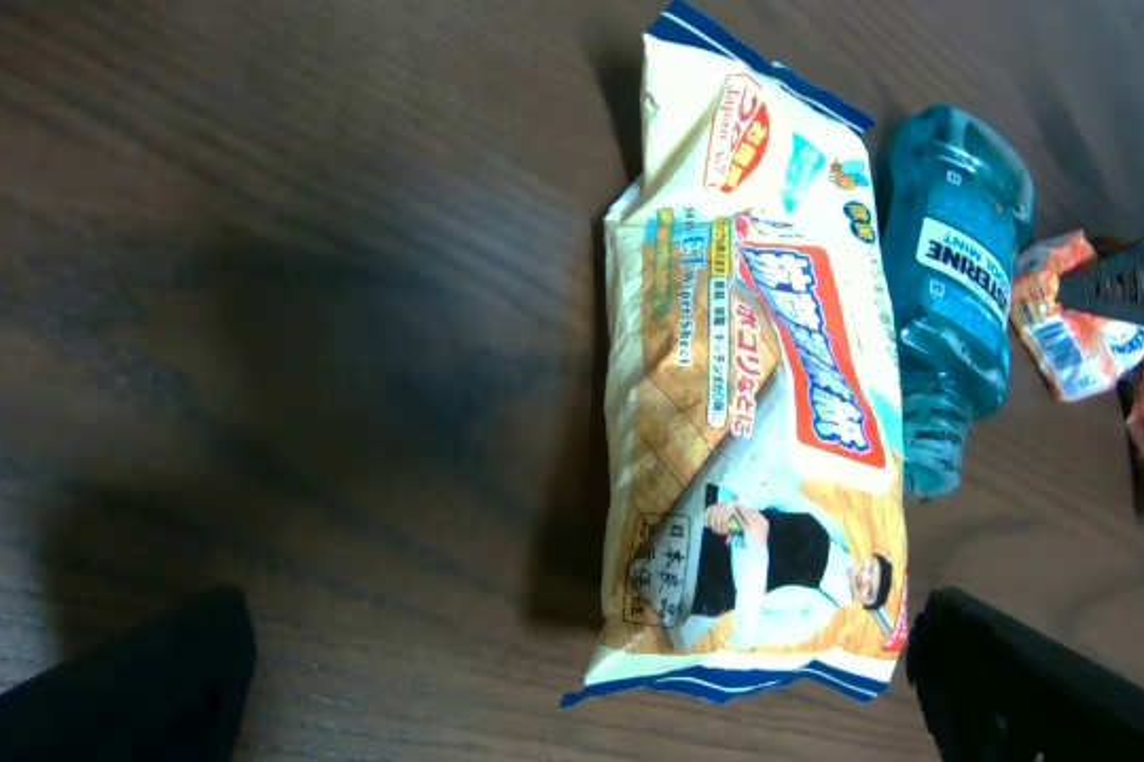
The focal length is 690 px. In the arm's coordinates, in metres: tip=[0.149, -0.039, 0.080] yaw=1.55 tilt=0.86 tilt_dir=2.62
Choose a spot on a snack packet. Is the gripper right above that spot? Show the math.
Snack packet: pixel (753, 583)
Spot straight below the gripper: (391, 600)
Error right in the picture ≈ 0.077 m
Error up in the picture ≈ 0.005 m
Picture right, in the arm's axes = (cos(yaw), sin(yaw)) = (cos(1.55), sin(1.55)) = (0.021, 1.000)
Picture up, in the arm's axes = (-sin(yaw), cos(yaw)) = (-1.000, 0.021)
Move = error right * picture right + error up * picture up = 0.077 * (0.021, 1.000) + 0.005 * (-1.000, 0.021) = (-0.003, 0.077) m
Goal = tip + move = (0.149, -0.039) + (-0.003, 0.077) = (0.146, 0.038) m
Distance to move = sqrt((-0.003)^2 + 0.077^2) = 0.077 m
Lined up (within 0.02 m)? 0.077 >= 0.02, so no
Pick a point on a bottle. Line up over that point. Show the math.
Bottle: pixel (960, 193)
Spot straight below the gripper: (391, 600)
Error right in the picture ≈ 0.214 m
Error up in the picture ≈ 0.161 m
Picture right, in the arm's axes = (cos(yaw), sin(yaw)) = (cos(1.55), sin(1.55)) = (0.021, 1.000)
Picture up, in the arm's axes = (-sin(yaw), cos(yaw)) = (-1.000, 0.021)
Move = error right * picture right + error up * picture up = 0.214 * (0.021, 1.000) + 0.161 * (-1.000, 0.021) = (-0.157, 0.217) m
Goal = tip + move = (0.149, -0.039) + (-0.157, 0.217) = (-0.008, 0.178) m
Distance to move = sqrt((-0.157)^2 + 0.217^2) = 0.268 m
Lined up before moving (within 0.02 m)? 0.268 >= 0.02, so no
